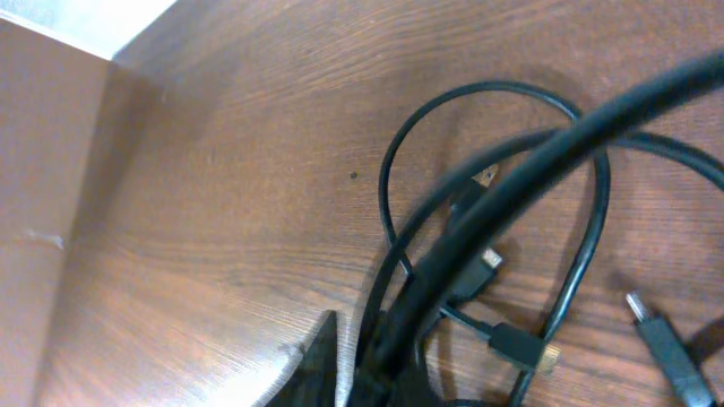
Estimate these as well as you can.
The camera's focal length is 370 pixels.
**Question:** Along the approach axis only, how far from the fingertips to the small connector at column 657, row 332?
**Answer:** roughly 0.029 m

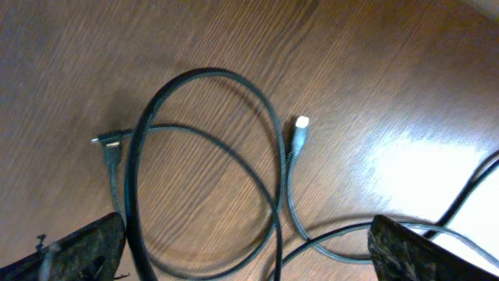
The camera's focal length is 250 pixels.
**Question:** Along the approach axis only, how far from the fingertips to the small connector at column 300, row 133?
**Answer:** roughly 0.153 m

